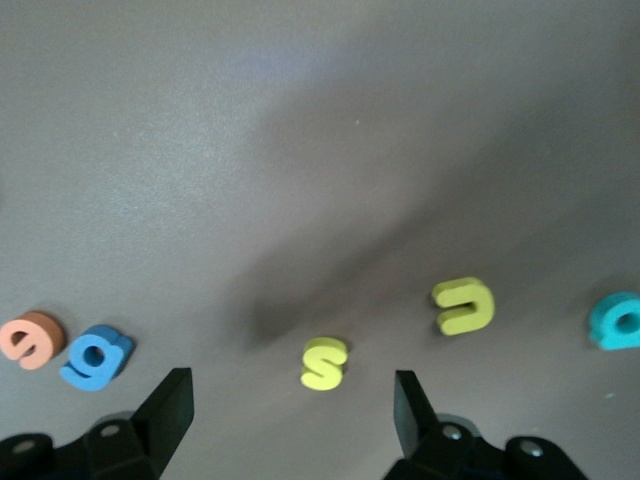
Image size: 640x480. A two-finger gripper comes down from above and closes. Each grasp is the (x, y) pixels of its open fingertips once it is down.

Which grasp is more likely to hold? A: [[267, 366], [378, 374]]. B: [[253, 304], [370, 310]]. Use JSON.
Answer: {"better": "A", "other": "misses"}

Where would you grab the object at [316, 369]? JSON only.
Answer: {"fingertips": [[304, 398], [344, 321]]}

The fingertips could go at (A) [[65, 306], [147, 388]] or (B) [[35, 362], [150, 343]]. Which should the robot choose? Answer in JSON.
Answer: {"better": "A", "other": "blocked"}

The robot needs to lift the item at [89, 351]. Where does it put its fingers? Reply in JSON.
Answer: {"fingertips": [[78, 411], [123, 296]]}

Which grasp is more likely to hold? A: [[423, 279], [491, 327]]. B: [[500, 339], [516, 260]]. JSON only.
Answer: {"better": "A", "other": "misses"}

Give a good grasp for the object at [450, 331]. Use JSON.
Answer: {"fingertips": [[410, 314], [512, 291]]}

